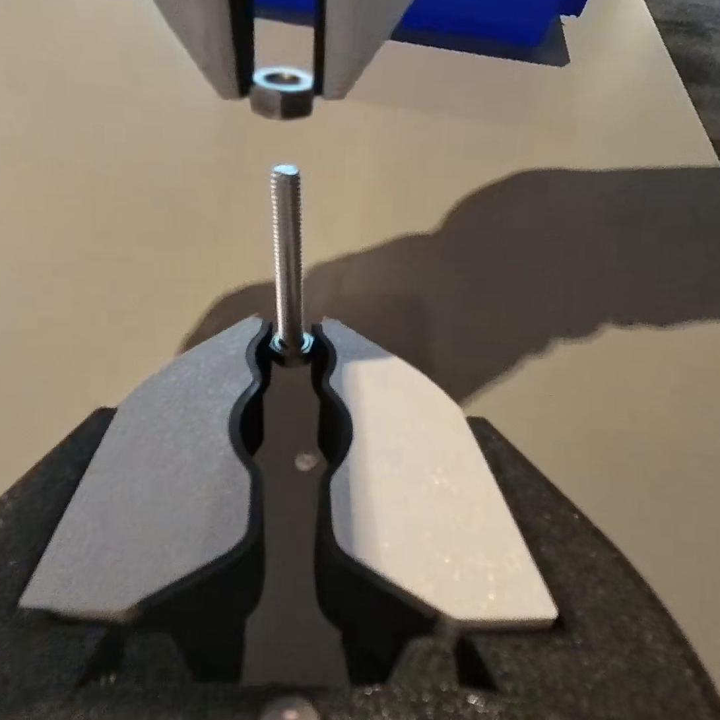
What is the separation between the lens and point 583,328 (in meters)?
0.276

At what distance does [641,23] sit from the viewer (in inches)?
20.10

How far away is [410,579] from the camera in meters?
0.068

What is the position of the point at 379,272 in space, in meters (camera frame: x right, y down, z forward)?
(0.007, -0.045, 0.277)

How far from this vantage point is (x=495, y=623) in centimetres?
6.5

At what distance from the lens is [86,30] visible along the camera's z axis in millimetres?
375

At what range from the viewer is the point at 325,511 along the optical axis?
0.253ft

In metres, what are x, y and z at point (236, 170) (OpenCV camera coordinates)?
(-0.075, -0.112, 0.307)

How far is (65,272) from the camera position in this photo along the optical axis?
24.2cm

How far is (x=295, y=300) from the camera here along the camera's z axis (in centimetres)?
11.3

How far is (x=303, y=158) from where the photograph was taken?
323 millimetres

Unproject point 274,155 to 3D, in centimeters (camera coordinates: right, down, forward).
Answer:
(-5.5, -12.5, 32.0)
